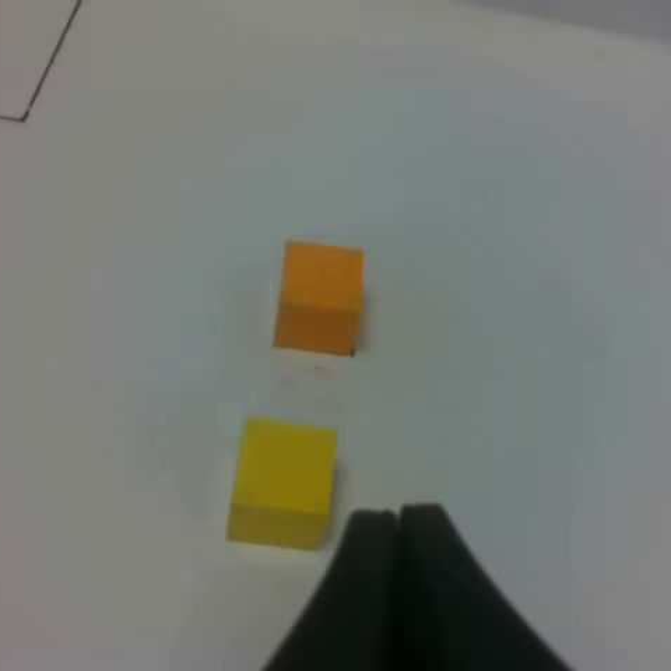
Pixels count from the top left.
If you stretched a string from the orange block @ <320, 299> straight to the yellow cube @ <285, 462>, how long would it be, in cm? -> Approximately 9.0 centimetres.
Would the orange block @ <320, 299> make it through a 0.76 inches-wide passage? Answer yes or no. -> No.
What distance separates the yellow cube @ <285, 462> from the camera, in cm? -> Approximately 36.3 centimetres.
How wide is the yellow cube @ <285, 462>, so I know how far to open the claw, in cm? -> Approximately 4.1 centimetres.
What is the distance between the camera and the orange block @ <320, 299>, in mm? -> Approximately 417 millimetres.
